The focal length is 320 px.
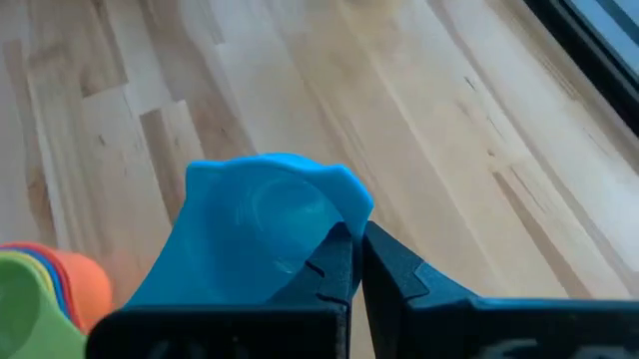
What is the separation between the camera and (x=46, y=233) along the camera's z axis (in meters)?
0.262

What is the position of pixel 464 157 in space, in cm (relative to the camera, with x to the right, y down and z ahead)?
(12.3, -2.1, 28.5)

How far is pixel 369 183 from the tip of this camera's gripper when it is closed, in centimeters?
17.1

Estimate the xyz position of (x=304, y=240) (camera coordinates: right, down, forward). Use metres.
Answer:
(-0.008, 0.023, 0.123)

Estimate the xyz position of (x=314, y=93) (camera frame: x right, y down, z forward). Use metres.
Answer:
(-0.011, -0.083, 0.305)

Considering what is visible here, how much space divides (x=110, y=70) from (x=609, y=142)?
1.553 feet

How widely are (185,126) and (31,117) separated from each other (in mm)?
144

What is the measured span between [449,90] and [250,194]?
9.97 inches

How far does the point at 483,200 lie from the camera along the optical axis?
0.895ft

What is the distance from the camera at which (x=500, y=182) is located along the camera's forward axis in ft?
0.911

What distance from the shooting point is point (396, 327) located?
6.5 centimetres

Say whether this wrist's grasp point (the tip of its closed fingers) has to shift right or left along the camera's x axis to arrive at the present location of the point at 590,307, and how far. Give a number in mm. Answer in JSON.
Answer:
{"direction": "right", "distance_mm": 18}

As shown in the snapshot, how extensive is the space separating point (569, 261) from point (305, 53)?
11.63 inches

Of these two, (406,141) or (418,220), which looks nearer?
(418,220)

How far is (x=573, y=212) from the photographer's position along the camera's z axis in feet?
0.884

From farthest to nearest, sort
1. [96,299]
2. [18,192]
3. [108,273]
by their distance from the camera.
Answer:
[18,192] > [108,273] > [96,299]

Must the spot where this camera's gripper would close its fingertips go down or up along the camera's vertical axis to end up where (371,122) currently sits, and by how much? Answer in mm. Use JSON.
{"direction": "up", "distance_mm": 72}

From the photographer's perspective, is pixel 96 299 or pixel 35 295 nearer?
pixel 35 295

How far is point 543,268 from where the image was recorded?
0.836 ft

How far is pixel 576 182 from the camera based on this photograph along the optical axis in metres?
0.278

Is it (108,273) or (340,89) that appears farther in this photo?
(340,89)

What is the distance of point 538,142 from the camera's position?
0.290 metres

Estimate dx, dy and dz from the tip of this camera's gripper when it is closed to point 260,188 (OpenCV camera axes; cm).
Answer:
(-3.5, -1.5, 1.3)

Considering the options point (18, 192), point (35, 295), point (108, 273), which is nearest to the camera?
point (35, 295)

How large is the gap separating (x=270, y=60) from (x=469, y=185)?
0.220 meters

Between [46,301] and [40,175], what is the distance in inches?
5.76

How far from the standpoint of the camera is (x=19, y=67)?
0.313 meters
